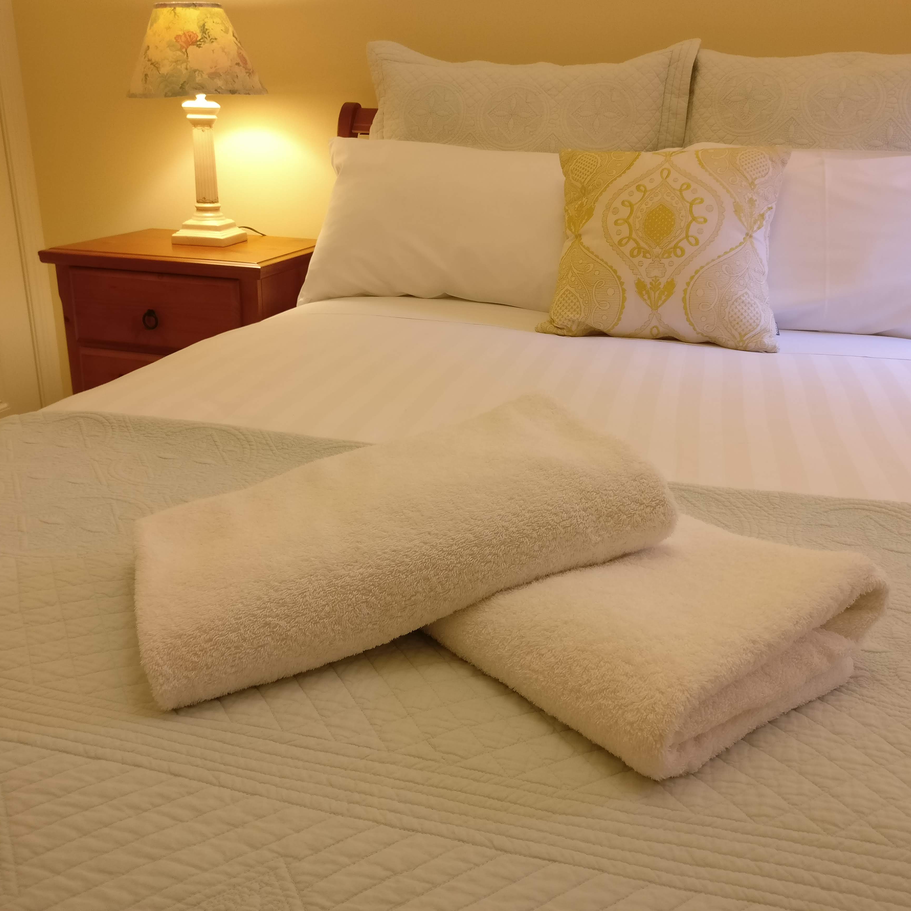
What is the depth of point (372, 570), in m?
0.801
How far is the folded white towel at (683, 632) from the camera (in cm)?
83.0
